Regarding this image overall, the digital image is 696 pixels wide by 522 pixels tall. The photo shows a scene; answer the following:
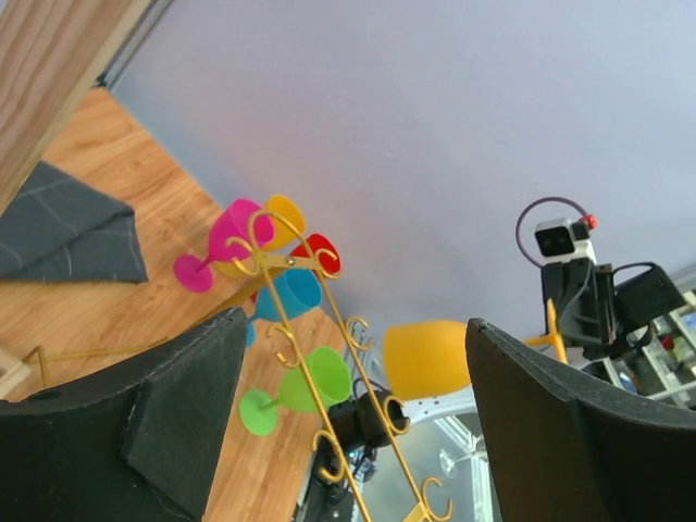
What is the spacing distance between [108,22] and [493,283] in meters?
0.842

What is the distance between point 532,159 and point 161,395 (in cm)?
81.3

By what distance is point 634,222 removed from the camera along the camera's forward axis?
79.9 cm

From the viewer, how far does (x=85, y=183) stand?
0.652 meters

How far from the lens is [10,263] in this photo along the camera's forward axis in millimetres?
476

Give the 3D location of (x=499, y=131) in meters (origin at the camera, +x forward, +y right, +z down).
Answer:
(0.763, 0.261, -0.241)

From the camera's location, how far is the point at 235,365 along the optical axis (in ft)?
0.444

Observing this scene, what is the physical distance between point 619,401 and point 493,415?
0.046m

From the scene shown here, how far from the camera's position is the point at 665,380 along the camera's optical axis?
3.988 metres

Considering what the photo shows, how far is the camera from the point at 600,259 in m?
0.849

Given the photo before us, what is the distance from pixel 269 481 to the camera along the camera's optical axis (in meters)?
0.628

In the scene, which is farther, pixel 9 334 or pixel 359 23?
pixel 359 23

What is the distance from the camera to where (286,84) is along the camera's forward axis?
0.789 metres

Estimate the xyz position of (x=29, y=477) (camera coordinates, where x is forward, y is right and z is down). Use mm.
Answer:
(55, -43, 28)

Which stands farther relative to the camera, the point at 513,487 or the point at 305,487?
the point at 305,487

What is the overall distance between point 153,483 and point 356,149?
0.794 meters

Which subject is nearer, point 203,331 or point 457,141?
point 203,331

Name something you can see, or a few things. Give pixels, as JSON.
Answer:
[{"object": "rack", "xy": [285, 326]}, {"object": "glass", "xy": [430, 357]}]
